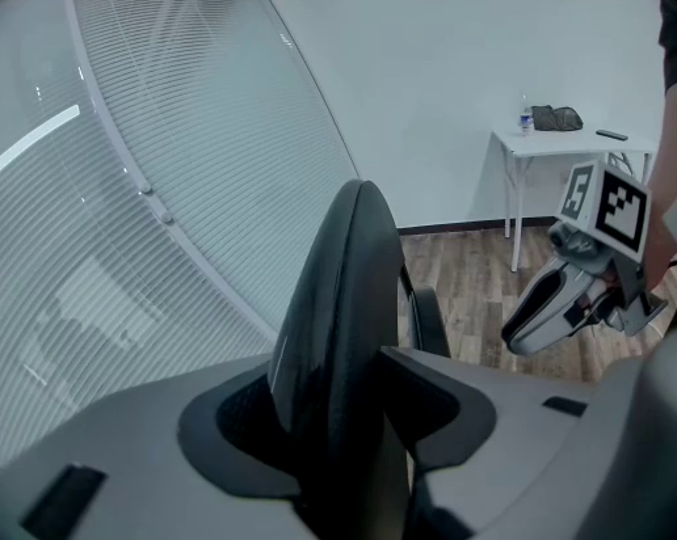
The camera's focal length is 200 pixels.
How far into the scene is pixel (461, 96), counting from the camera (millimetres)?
819 millimetres.
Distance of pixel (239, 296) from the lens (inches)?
27.1 inches.
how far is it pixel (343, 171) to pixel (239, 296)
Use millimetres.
980 millimetres.
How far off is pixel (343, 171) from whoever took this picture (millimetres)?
1188 millimetres.
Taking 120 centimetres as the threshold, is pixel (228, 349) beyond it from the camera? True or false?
False.
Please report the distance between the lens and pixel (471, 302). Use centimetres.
105.0 centimetres.
